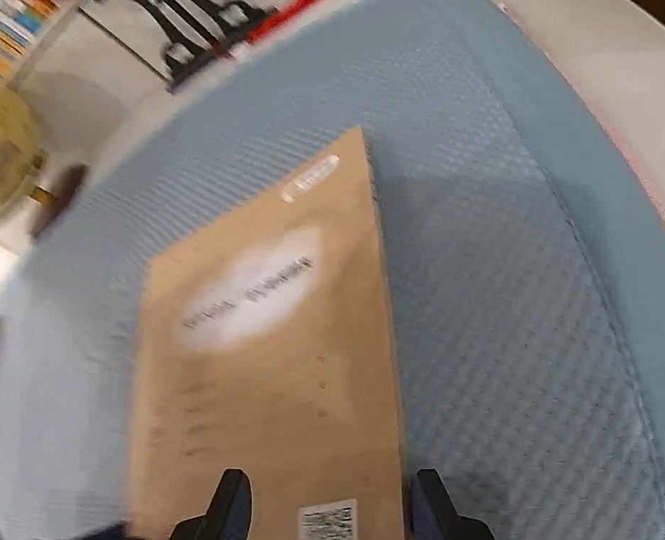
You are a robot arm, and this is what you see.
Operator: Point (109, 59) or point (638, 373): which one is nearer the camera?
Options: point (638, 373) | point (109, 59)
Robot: point (638, 373)
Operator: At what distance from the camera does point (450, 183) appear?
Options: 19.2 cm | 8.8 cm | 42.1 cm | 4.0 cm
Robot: 19.2 cm
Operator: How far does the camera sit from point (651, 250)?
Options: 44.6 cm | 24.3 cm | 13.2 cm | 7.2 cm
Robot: 13.2 cm
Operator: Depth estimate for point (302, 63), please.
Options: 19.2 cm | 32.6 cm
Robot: 32.6 cm
